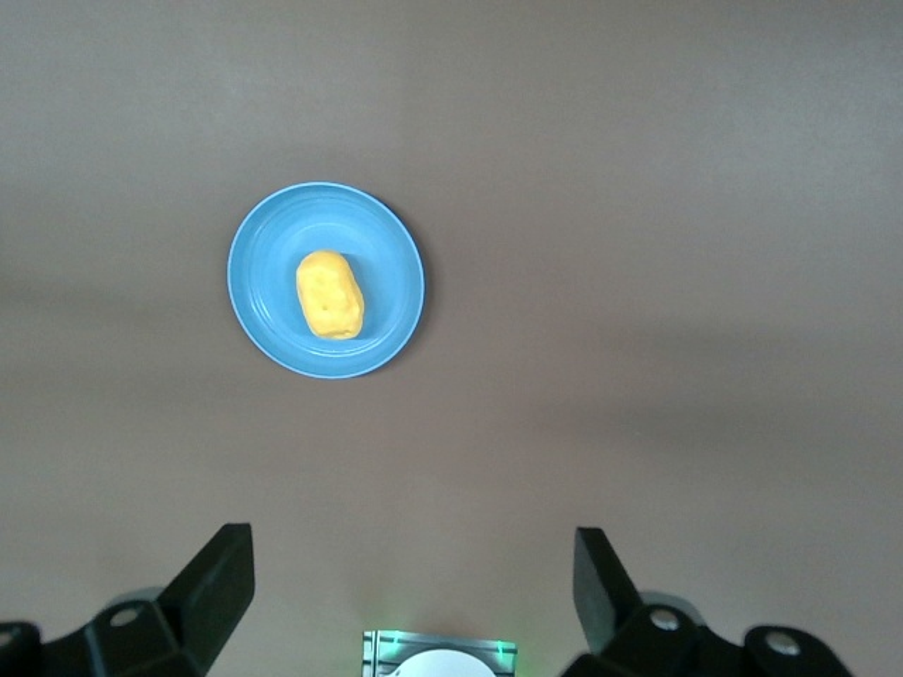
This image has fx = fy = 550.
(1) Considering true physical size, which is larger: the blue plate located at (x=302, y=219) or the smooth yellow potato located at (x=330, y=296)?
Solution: blue plate
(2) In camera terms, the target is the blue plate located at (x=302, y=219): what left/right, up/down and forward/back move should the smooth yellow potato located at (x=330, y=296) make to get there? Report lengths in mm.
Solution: 34 left, 80 up, 24 forward
